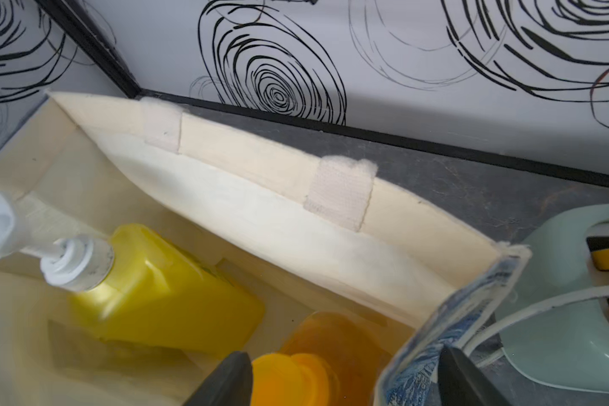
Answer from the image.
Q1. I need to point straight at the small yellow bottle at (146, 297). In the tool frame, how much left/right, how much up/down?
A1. 15.3 cm left, 7.2 cm down

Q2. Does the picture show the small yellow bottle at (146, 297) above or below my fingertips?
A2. above

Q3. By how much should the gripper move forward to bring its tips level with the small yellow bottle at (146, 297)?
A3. 10.1 cm

